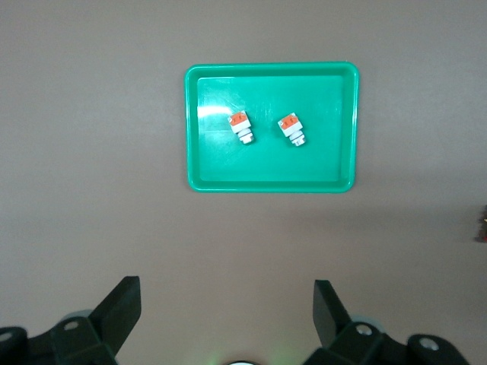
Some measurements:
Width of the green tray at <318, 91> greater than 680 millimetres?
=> no
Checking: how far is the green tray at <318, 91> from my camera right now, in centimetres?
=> It's 58.9 centimetres away.
